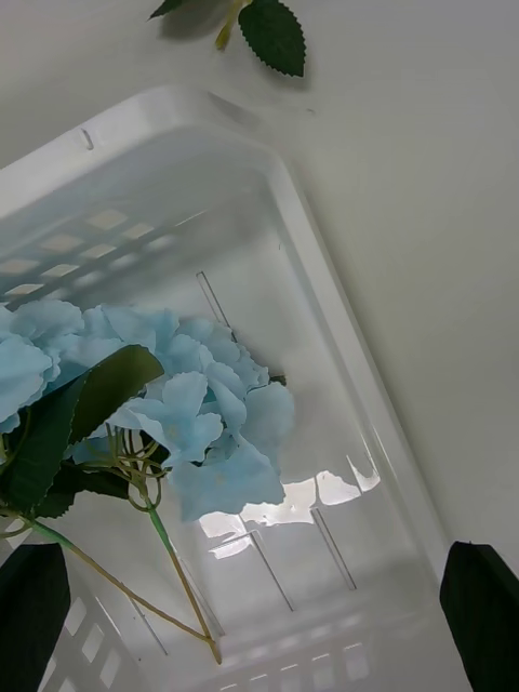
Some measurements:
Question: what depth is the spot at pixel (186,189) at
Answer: From the lens, the spot at pixel (186,189) is about 0.206 m away.

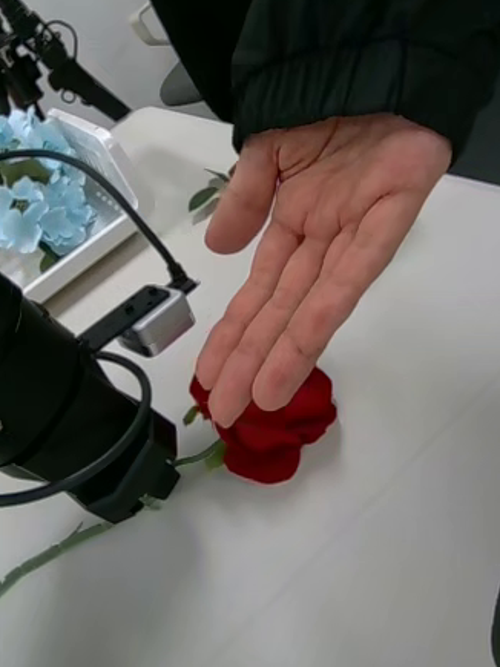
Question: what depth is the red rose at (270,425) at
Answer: From the lens, the red rose at (270,425) is about 0.360 m away.

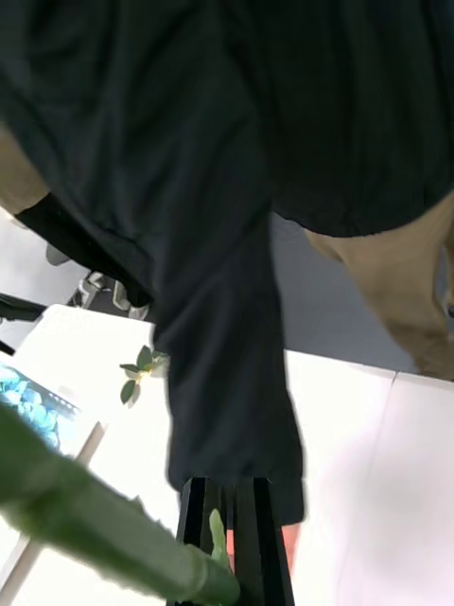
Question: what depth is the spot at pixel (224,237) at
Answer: From the lens, the spot at pixel (224,237) is about 0.256 m away.

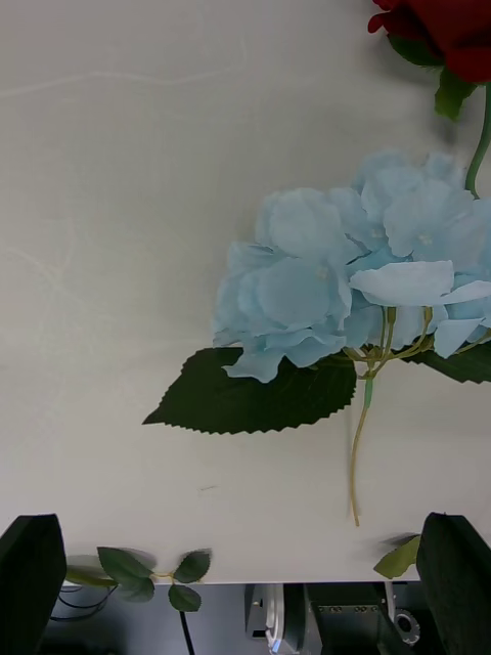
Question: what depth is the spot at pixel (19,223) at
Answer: From the lens, the spot at pixel (19,223) is about 0.209 m away.

